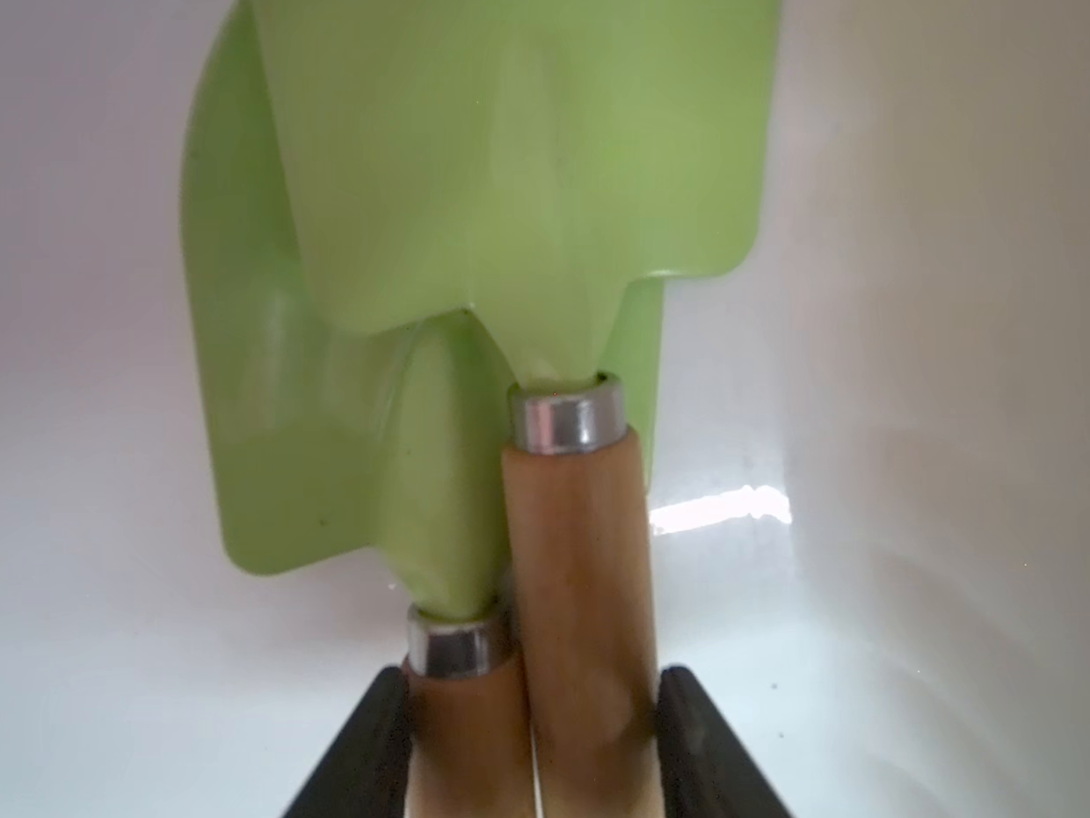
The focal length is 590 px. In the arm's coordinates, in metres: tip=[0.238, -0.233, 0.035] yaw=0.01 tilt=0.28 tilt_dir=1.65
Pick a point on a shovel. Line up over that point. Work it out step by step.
Shovel: pixel (519, 18)
Spot straight below the gripper: (530, 704)
Offset right in the image ≈ -0.001 m
Offset up in the image ≈ 0.093 m
Image right, in the arm's axes = (cos(yaw), sin(yaw)) = (cos(0.01), sin(0.01)) = (1.000, 0.010)
Image up, in the arm's axes = (-sin(yaw), cos(yaw)) = (-0.010, 1.000)
Move = offset right * image right + offset up * image up = -0.001 * (1.000, 0.010) + 0.093 * (-0.010, 1.000) = (-0.002, 0.093) m
Target = tip + move = (0.238, -0.233) + (-0.002, 0.093) = (0.236, -0.140) m
Length of the move = sqrt((-0.002)^2 + 0.093^2) = 0.093 m
Lined up before moving (within 0.02 m)? 0.093 >= 0.02, so no
